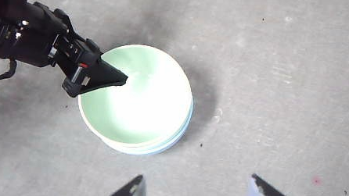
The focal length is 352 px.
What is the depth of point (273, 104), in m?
0.505
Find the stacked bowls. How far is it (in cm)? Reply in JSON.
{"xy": [140, 93], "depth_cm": 50.0}
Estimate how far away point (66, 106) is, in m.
0.531
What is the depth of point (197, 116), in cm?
50.6
